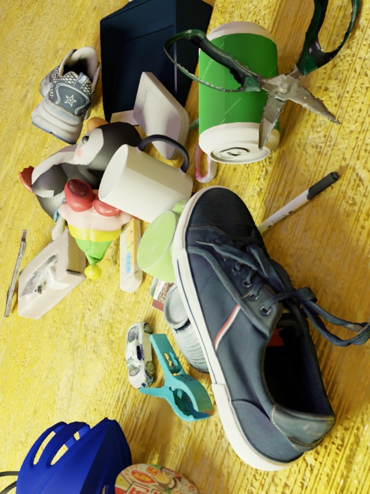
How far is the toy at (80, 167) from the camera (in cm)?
96.5
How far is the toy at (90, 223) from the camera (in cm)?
91.2
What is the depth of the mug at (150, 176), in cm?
81.1
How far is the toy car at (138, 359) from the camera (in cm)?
80.9
